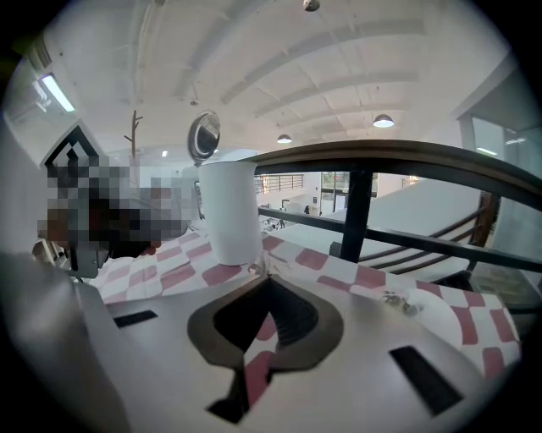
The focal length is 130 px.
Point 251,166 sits 270 millimetres from the camera.
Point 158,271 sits 247 millimetres from the camera.
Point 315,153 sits 323 millimetres from the camera.
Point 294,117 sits 4422 millimetres from the camera.
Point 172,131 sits 2794 millimetres from the camera.
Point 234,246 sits 280 millimetres from the camera.
